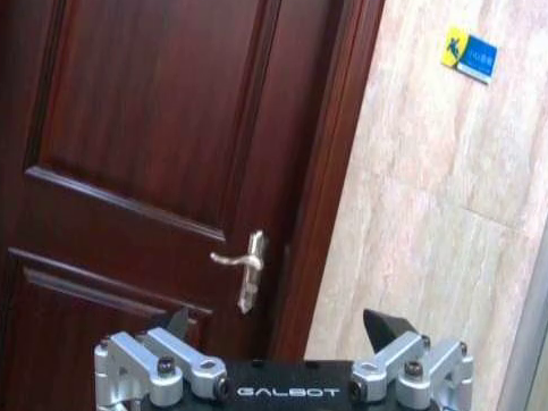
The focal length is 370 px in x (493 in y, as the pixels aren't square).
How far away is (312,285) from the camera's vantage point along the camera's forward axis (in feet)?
2.398

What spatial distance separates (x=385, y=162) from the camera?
30.18 inches

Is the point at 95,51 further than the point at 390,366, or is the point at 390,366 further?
the point at 95,51

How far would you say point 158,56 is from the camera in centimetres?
75.4

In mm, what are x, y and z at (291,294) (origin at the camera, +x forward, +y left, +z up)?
(730, -32, -130)

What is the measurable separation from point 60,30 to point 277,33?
1.455 feet

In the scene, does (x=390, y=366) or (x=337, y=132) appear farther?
(x=337, y=132)

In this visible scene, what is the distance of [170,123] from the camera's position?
0.768m

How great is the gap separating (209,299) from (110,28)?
0.471m

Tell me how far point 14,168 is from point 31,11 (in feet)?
0.771

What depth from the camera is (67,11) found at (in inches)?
28.04

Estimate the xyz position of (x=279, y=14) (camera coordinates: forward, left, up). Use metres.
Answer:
(0.794, -0.011, 0.312)

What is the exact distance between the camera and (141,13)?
2.434ft

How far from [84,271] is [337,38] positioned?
634 mm

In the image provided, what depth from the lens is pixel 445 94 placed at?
2.564 feet

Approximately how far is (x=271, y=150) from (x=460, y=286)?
464mm

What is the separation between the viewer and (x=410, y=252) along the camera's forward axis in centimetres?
78.8

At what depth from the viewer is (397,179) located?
0.774 meters

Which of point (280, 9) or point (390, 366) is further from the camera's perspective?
point (280, 9)

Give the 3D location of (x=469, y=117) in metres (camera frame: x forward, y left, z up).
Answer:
(0.795, -0.413, 0.141)

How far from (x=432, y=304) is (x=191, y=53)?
0.653m
